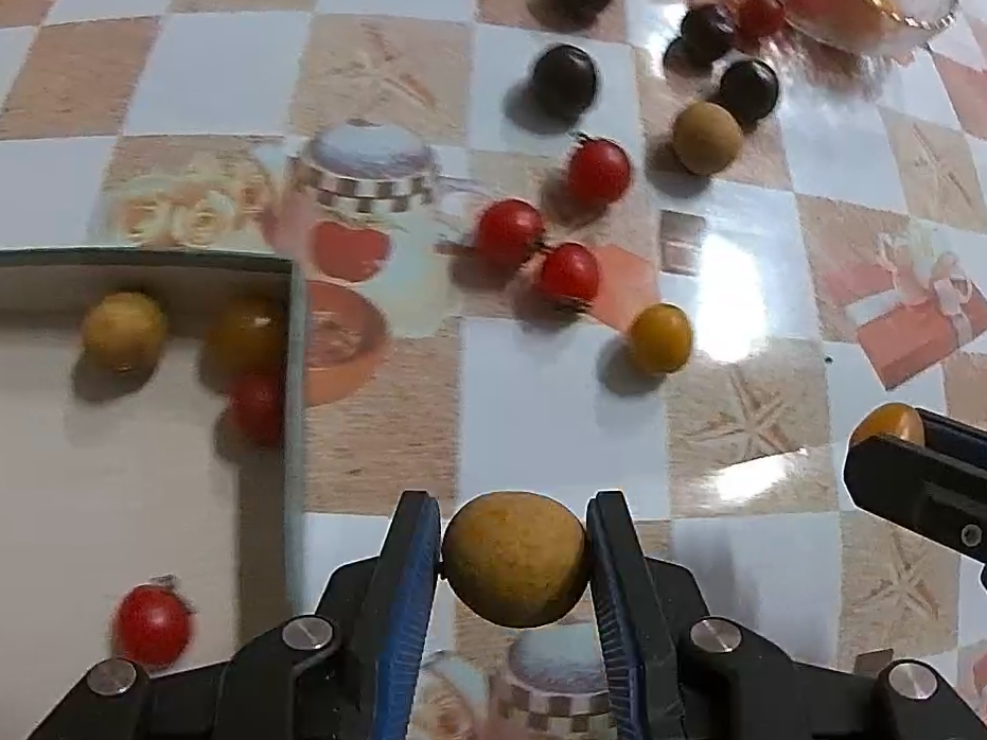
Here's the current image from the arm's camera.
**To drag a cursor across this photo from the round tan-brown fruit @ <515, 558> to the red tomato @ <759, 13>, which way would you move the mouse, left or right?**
right

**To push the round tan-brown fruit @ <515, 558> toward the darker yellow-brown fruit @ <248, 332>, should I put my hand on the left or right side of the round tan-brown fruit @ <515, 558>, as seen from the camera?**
right

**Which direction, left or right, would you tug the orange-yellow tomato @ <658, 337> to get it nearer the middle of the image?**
left

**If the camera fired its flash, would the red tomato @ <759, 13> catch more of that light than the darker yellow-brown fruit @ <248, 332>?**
no

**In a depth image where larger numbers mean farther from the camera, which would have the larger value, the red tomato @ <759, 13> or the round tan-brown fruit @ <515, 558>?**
the red tomato

